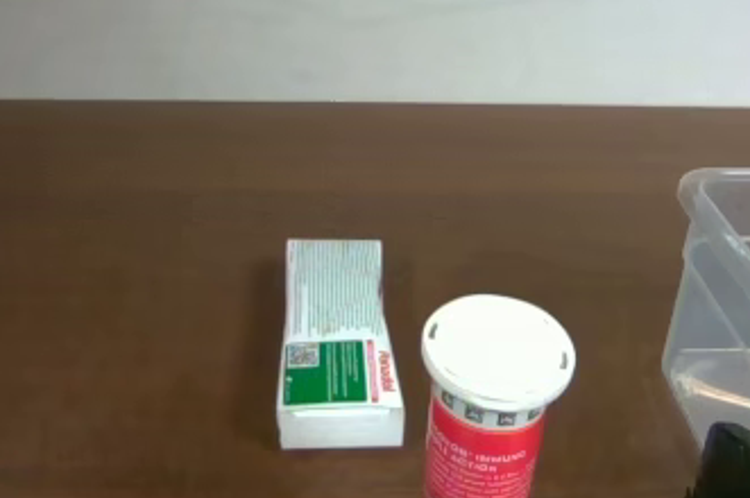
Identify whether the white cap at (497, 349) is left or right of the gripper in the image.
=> Right
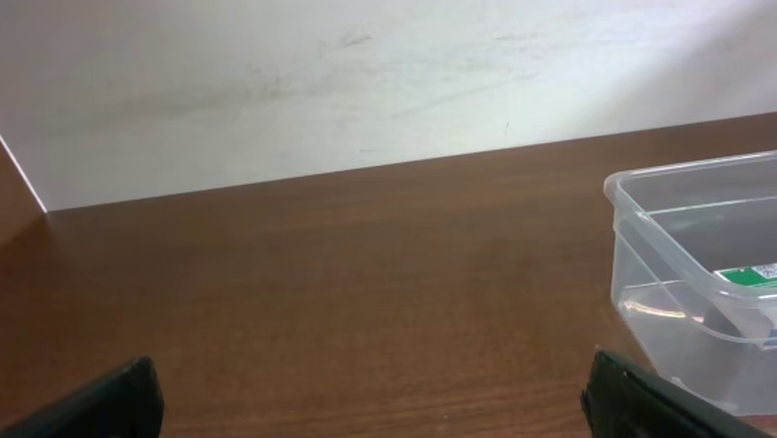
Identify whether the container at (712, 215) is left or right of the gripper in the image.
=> Right
